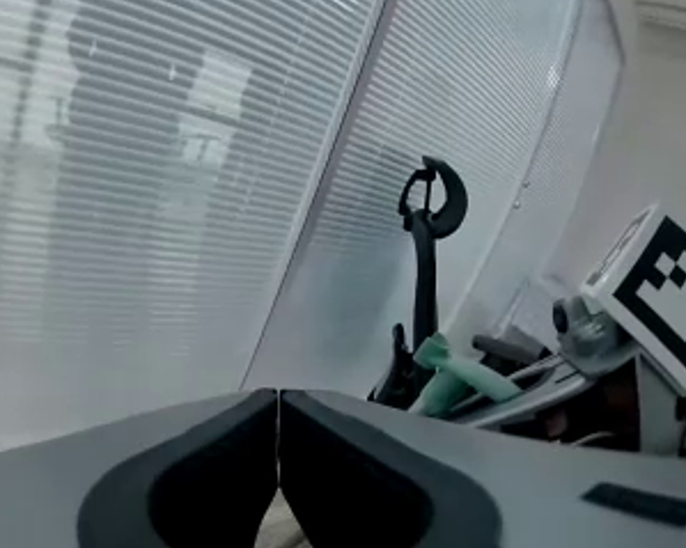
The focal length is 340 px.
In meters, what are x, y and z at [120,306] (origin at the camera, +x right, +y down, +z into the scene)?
(-0.488, 0.085, 0.675)

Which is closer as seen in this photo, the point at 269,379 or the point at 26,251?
the point at 26,251

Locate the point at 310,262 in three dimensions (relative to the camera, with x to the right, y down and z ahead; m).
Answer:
(-0.087, -0.031, 0.951)

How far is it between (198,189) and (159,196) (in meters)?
0.083

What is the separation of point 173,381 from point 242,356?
209 mm

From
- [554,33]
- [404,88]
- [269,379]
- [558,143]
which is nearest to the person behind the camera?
[404,88]

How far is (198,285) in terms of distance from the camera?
776 mm

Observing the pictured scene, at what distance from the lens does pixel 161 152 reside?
57.4cm

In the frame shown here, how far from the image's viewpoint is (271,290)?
925 mm

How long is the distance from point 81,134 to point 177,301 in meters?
0.437

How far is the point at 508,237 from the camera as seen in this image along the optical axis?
172.1 centimetres

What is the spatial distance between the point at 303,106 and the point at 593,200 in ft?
8.370

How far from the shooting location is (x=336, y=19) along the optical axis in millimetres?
646

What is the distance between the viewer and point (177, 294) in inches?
29.64

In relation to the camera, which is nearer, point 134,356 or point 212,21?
point 212,21

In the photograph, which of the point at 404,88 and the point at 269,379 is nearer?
the point at 404,88

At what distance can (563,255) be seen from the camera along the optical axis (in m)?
2.454

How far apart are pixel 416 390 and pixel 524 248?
4.913 feet

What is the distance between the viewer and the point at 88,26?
38.0cm

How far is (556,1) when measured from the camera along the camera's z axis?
1.135m

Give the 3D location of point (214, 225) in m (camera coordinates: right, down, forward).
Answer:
(-0.283, -0.104, 0.725)

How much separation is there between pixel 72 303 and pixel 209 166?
42.5cm

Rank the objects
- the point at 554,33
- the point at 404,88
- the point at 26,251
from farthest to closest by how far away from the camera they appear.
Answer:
the point at 554,33
the point at 404,88
the point at 26,251
